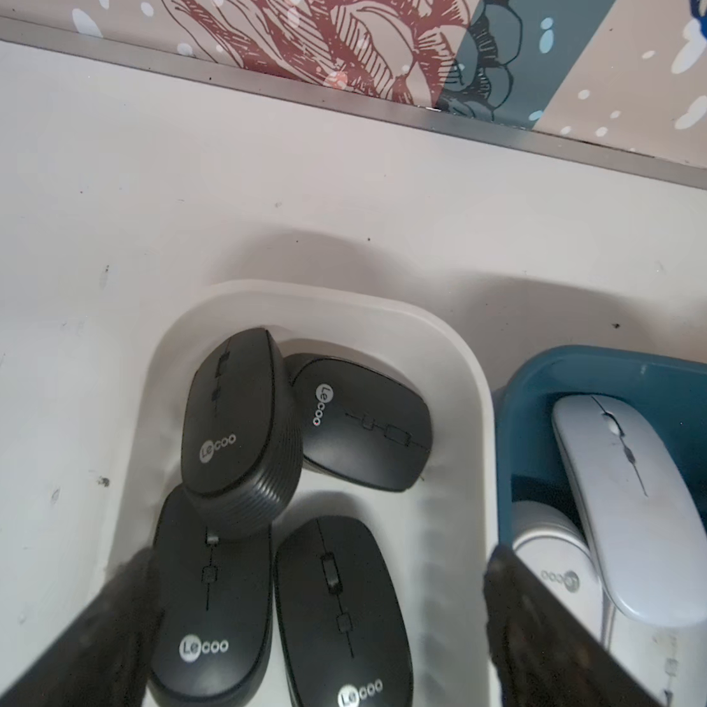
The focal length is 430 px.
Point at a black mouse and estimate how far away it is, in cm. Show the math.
Location: (337, 606)
Edges: (279, 628), (399, 608)
Size in the image = sqrt((399 - 279)^2 + (628 - 608)^2) = 122 px
Physical size ≈ 5.8 cm
Distance = focal length * physical size / size in the image = 430 * 5.8 / 122 = 20.4 cm
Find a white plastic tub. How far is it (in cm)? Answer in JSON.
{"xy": [431, 523], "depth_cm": 22.9}
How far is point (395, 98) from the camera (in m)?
0.36
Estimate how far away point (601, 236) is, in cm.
32.4
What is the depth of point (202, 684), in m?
0.18
